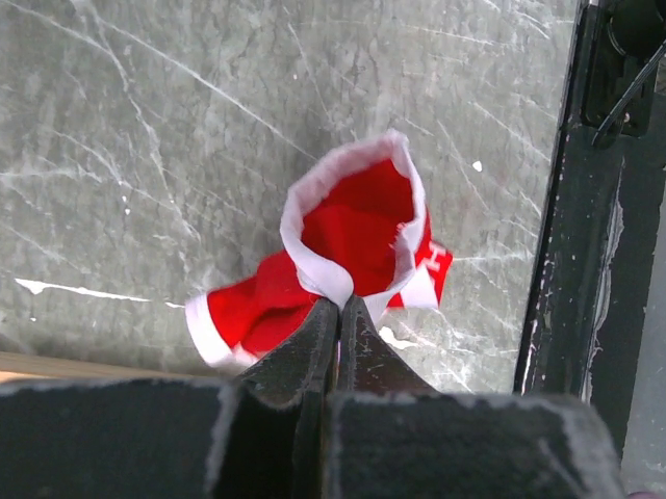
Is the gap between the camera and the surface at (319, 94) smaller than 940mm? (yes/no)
Yes
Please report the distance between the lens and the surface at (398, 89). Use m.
Approximately 0.401m
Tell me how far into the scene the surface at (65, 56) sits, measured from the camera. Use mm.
Approximately 373mm
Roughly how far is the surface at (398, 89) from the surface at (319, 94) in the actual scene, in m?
Approximately 0.071m
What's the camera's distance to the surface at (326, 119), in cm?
Approximately 39.4cm
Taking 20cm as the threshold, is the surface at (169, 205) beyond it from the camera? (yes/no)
Yes
